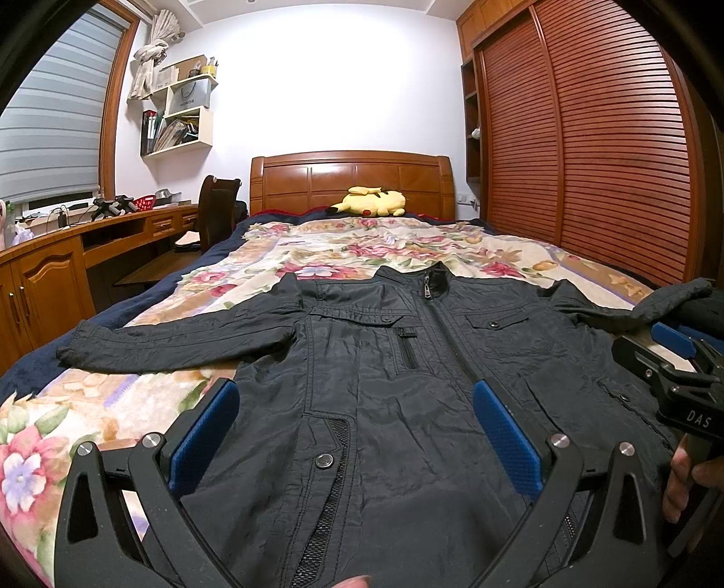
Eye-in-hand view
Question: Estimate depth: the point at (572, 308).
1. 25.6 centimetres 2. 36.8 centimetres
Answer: 2

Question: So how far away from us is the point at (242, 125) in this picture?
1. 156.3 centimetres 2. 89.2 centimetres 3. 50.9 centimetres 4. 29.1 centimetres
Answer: 1

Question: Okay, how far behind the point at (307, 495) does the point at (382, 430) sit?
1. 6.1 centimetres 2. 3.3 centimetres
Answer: 1

